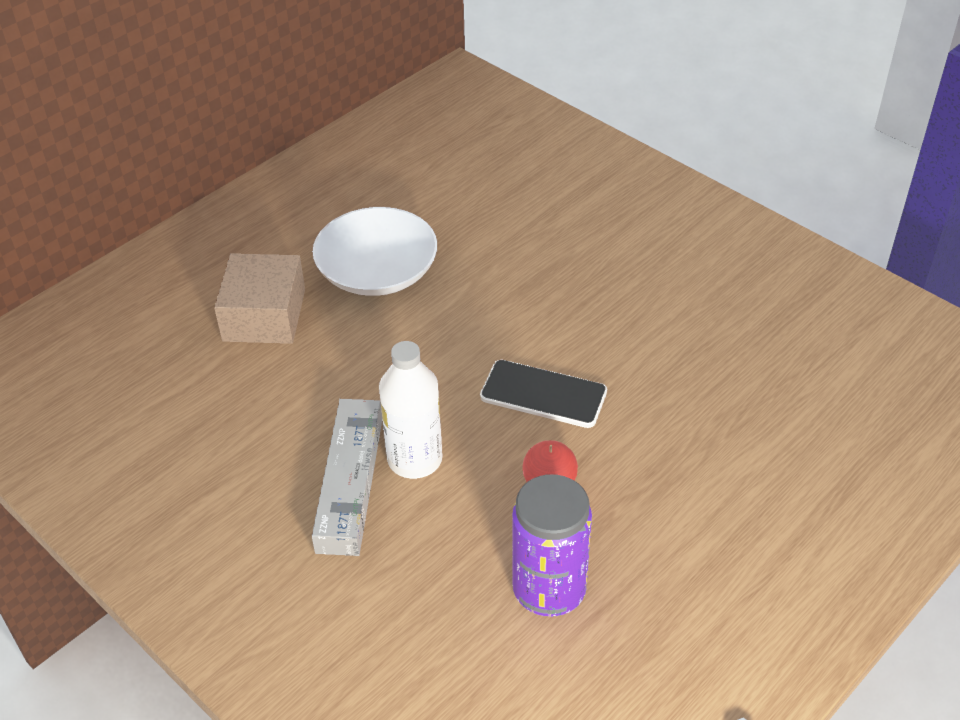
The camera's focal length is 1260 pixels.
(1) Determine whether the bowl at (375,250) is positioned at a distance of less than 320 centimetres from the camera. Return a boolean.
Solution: true
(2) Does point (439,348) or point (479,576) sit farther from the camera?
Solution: point (439,348)
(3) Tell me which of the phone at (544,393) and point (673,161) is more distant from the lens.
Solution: point (673,161)
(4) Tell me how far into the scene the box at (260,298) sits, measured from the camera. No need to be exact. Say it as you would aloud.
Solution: one hundred fifty-six centimetres
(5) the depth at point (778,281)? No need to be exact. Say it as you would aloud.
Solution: one hundred sixty-five centimetres
